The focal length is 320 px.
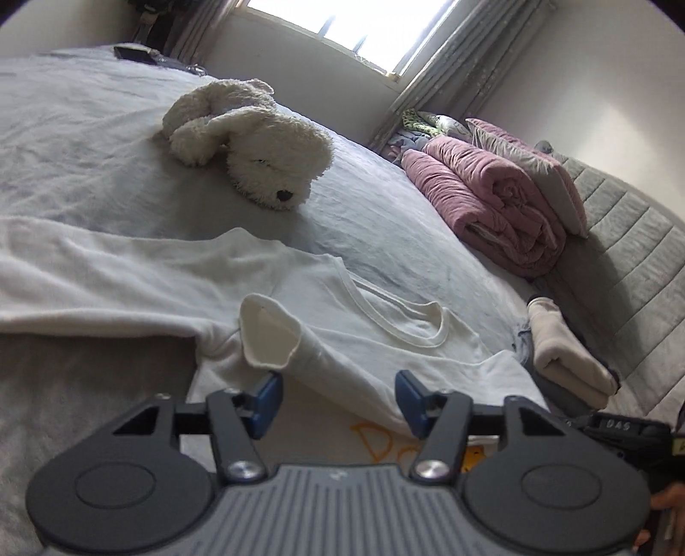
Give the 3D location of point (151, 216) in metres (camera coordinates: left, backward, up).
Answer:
(0.161, -0.237, 0.074)

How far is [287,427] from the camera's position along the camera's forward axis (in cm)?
16.8

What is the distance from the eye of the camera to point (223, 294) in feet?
0.71

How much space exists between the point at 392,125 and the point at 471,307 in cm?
200.5

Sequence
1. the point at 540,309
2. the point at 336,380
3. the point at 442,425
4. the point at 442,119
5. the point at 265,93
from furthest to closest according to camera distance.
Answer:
1. the point at 442,119
2. the point at 540,309
3. the point at 265,93
4. the point at 336,380
5. the point at 442,425

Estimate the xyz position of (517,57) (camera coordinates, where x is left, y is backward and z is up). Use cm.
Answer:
(-150.4, -175.6, 203.5)

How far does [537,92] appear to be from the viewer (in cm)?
154.3

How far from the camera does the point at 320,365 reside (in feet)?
0.57

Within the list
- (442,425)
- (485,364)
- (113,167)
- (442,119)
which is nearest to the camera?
(442,425)

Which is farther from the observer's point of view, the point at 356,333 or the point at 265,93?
the point at 265,93

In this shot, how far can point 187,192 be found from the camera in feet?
0.96

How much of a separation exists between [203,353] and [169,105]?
1.898 ft

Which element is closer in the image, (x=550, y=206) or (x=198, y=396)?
(x=198, y=396)

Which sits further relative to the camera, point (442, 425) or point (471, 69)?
point (471, 69)

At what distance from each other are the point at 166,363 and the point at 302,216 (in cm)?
29.2

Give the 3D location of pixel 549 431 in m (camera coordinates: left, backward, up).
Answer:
(-0.060, -0.070, -0.037)

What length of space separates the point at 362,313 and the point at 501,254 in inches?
34.46

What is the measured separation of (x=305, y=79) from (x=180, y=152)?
7.150ft

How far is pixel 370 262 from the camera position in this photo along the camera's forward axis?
40.0 centimetres

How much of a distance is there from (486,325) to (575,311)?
725 mm

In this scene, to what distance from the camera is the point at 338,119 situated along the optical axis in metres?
2.15

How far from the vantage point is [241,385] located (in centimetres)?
17.0

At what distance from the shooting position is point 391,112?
1998 mm
